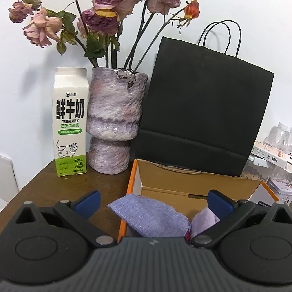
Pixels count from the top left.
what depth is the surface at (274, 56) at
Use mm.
327 millimeters
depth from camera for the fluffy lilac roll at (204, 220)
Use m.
0.224 meters
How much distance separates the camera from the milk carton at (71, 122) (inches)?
12.2 inches
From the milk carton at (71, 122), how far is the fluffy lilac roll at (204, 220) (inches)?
11.8 inches
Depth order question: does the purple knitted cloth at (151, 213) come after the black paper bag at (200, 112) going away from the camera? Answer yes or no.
No
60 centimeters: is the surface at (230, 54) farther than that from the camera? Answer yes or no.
No
